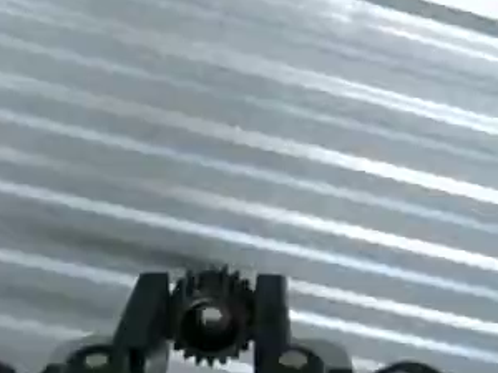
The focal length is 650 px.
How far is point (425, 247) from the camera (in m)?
0.187
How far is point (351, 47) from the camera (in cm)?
17.4
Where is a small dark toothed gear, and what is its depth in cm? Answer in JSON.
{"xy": [214, 297], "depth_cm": 14.9}
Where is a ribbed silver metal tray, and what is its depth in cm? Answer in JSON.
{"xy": [82, 65], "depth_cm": 17.0}
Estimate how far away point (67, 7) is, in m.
0.167
